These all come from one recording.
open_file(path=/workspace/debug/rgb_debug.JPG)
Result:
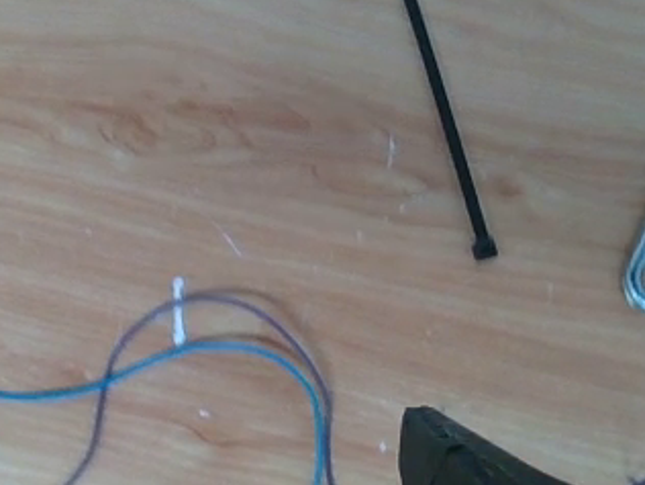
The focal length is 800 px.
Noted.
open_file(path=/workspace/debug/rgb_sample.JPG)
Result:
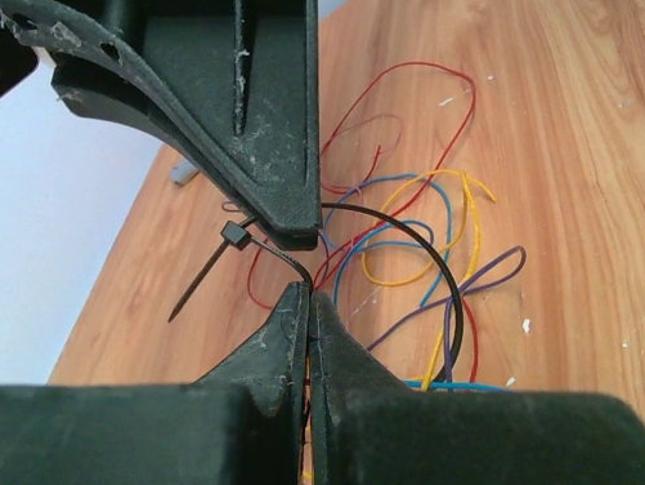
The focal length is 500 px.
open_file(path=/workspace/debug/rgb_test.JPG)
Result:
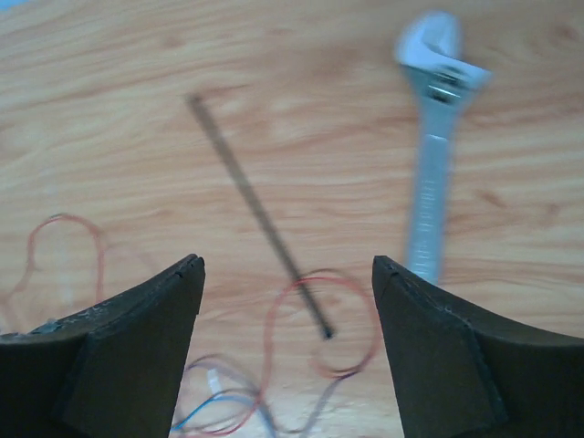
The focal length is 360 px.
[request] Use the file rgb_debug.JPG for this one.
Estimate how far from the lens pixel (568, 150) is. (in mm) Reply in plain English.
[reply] In camera coordinates, pixel (568, 150) has a depth of 329 mm.
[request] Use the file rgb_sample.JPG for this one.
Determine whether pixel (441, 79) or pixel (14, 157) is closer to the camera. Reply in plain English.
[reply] Of pixel (441, 79) and pixel (14, 157), the shallower in depth is pixel (441, 79).
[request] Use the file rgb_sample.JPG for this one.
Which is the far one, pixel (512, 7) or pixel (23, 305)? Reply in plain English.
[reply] Between pixel (512, 7) and pixel (23, 305), the one lying at greater depth is pixel (23, 305).
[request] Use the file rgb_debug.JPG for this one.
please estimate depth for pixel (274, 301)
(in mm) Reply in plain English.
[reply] Pixel (274, 301) is at a depth of 310 mm.
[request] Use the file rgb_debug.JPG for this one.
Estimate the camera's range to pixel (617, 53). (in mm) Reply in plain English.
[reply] Relative to the camera, pixel (617, 53) sits at a depth of 336 mm.
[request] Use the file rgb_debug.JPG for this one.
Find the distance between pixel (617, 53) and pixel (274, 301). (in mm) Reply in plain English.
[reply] The real-world distance between pixel (617, 53) and pixel (274, 301) is approximately 164 mm.
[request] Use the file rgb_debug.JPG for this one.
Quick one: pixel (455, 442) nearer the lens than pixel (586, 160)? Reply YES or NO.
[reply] YES
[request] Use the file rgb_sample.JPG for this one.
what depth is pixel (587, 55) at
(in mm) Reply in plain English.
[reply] Measured from the camera, pixel (587, 55) is 292 mm away.
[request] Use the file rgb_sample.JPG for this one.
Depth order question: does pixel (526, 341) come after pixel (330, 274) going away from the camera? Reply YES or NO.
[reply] NO
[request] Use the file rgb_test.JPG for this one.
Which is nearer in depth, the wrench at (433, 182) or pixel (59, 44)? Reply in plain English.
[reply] Of the wrench at (433, 182) and pixel (59, 44), the one in front from the camera's view is the wrench at (433, 182).
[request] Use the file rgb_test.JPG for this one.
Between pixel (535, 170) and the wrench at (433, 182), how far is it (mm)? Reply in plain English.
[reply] Measured in 3D, the distance from the wrench at (433, 182) to pixel (535, 170) is 69 mm.
